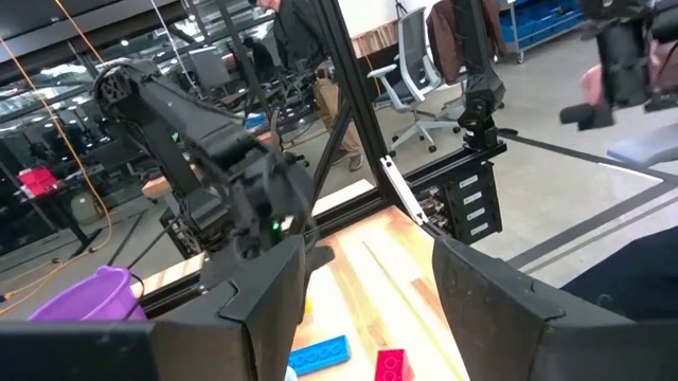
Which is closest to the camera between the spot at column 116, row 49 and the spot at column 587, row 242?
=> the spot at column 587, row 242
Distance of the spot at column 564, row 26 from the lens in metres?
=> 4.85 metres
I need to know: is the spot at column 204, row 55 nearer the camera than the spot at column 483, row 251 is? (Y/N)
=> N
